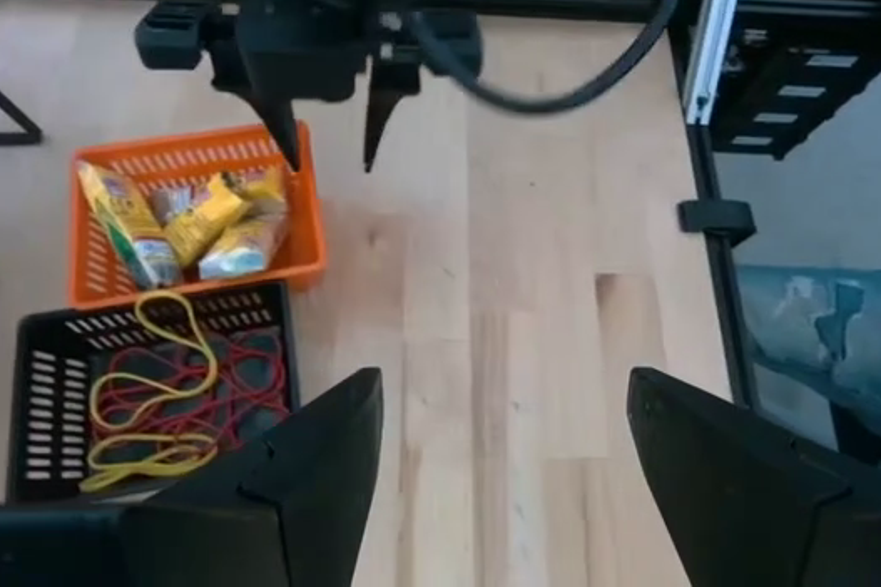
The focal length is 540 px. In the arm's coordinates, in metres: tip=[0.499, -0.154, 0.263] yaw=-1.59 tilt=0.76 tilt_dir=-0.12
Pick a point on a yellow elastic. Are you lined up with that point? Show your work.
Yellow elastic: at (191, 452)
Spot straight below the gripper: (432, 480)
Offset right in the image ≈ -0.151 m
Offset up in the image ≈ 0.015 m
Image right, in the arm's axes = (cos(yaw), sin(yaw)) = (cos(-1.59), sin(-1.59)) = (-0.019, -1.000)
Image up, in the arm's axes = (-sin(yaw), cos(yaw)) = (1.000, -0.019)
Move = offset right * image right + offset up * image up = -0.151 * (-0.019, -1.000) + 0.015 * (1.000, -0.019) = (0.018, 0.151) m
Goal = tip + move = (0.499, -0.154) + (0.018, 0.151) = (0.517, -0.003) m
Length of the move = sqrt(0.018^2 + 0.151^2) = 0.152 m
Lined up (within 0.02 m)? 0.152 >= 0.02, so no
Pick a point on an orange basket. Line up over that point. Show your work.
Orange basket: at (176, 161)
Spot straight below the gripper: (432, 480)
Offset right in the image ≈ -0.181 m
Offset up in the image ≈ 0.200 m
Image right, in the arm's axes = (cos(yaw), sin(yaw)) = (cos(-1.59), sin(-1.59)) = (-0.019, -1.000)
Image up, in the arm's axes = (-sin(yaw), cos(yaw)) = (1.000, -0.019)
Move = offset right * image right + offset up * image up = -0.181 * (-0.019, -1.000) + 0.200 * (1.000, -0.019) = (0.203, 0.177) m
Goal = tip + move = (0.499, -0.154) + (0.203, 0.177) = (0.702, 0.023) m
Length of the move = sqrt(0.203^2 + 0.177^2) = 0.269 m
Already lined up (within 0.02 m)? 0.269 >= 0.02, so no
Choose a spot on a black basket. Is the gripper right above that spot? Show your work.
Black basket: at (69, 338)
Spot straight below the gripper: (432, 480)
Offset right in the image ≈ -0.228 m
Offset up in the image ≈ 0.079 m
Image right, in the arm's axes = (cos(yaw), sin(yaw)) = (cos(-1.59), sin(-1.59)) = (-0.019, -1.000)
Image up, in the arm's axes = (-sin(yaw), cos(yaw)) = (1.000, -0.019)
Move = offset right * image right + offset up * image up = -0.228 * (-0.019, -1.000) + 0.079 * (1.000, -0.019) = (0.083, 0.226) m
Goal = tip + move = (0.499, -0.154) + (0.083, 0.226) = (0.582, 0.072) m
Length of the move = sqrt(0.083^2 + 0.226^2) = 0.241 m
Lined up (within 0.02 m)? 0.241 >= 0.02, so no
